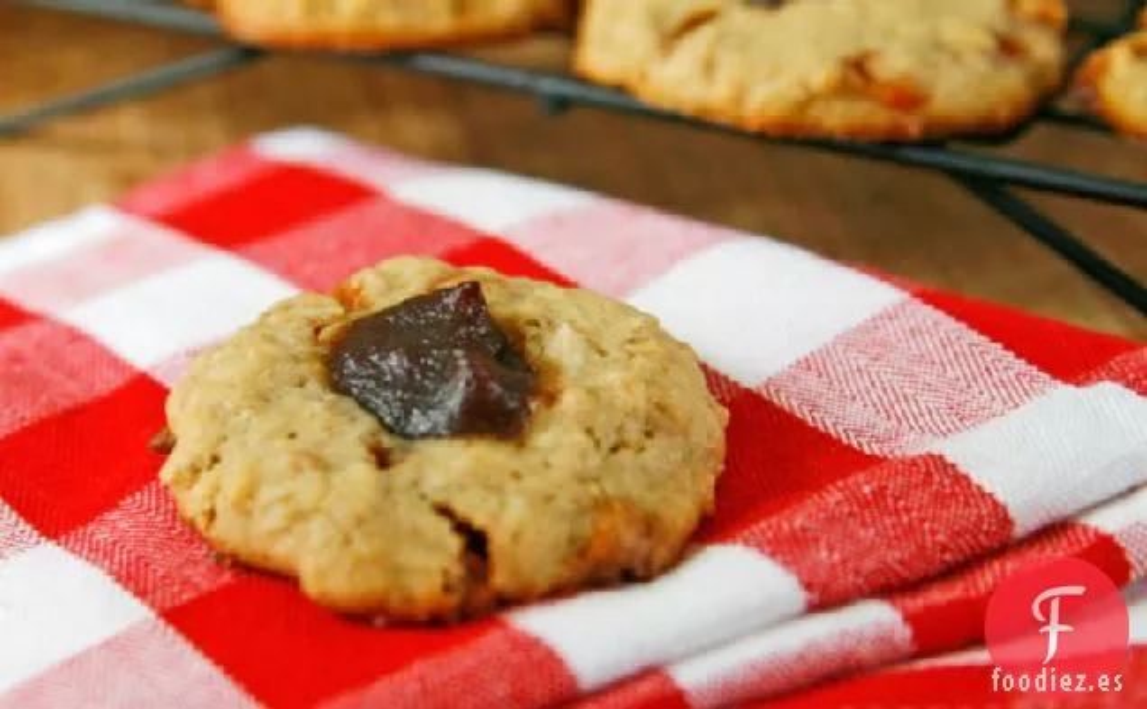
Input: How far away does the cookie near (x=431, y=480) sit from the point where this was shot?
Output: 11.0 in
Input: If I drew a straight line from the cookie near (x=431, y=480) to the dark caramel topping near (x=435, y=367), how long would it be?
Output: 0.6 in
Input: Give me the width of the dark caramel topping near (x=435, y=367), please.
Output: 1.0 in
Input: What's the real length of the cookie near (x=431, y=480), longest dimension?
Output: 2.7 in
